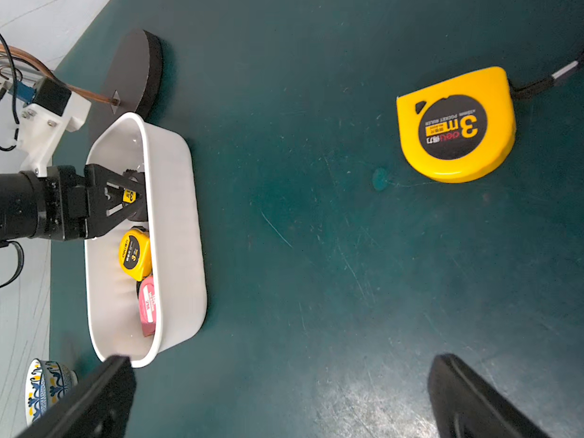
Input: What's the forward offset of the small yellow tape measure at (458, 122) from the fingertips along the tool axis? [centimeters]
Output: 11.6 cm
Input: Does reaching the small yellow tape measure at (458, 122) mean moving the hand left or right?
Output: Right
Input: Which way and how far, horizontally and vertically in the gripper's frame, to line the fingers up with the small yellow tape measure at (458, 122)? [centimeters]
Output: 10.3 cm right, then 4.3 cm up
